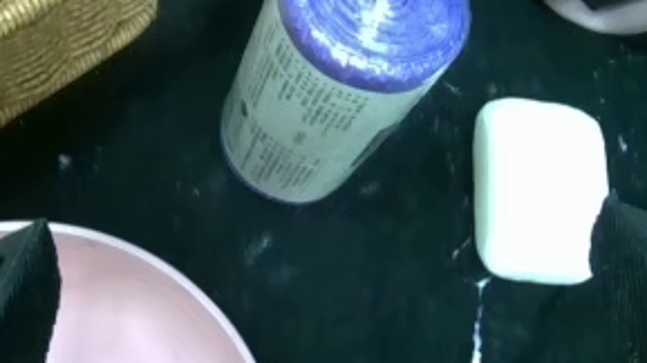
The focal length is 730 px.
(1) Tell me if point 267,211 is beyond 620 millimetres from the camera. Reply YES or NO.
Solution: NO
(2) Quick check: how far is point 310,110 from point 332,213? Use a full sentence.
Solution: The real-world distance between point 310,110 and point 332,213 is approximately 88 millimetres.
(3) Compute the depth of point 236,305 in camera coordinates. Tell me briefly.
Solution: The image puts point 236,305 at a depth of 298 millimetres.
